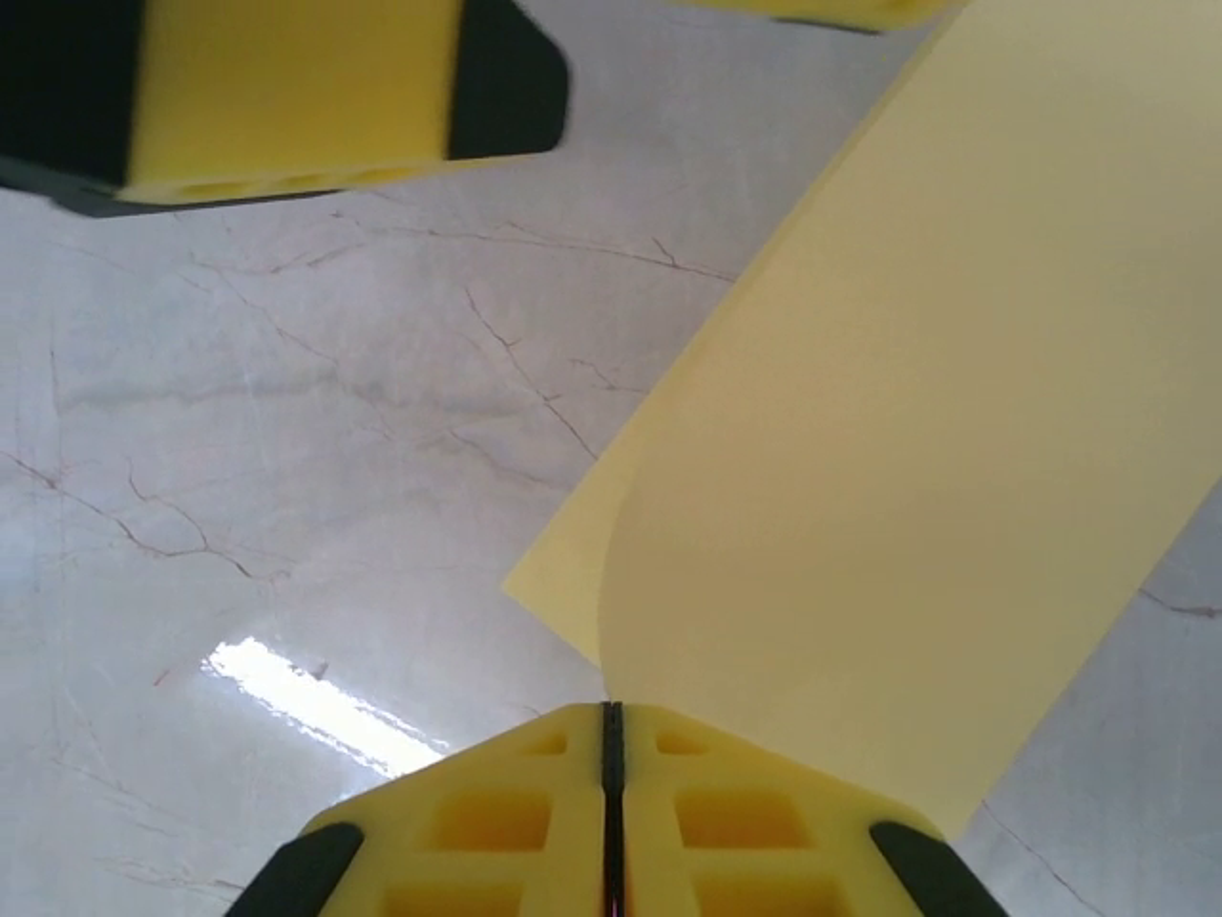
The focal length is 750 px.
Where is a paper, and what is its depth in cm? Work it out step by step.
Pixel: (923, 459)
Endpoints: (772, 245), (1171, 538)
Size in the image = √((1171 - 772)² + (538 - 245)²) = 495 px
True size ≈ 9.9 cm
Distance = focal length × true size / size in the image = 750 × 9.9 / 495 = 15.0 cm
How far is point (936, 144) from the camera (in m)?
0.157
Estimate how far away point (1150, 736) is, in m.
0.146
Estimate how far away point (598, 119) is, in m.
0.164
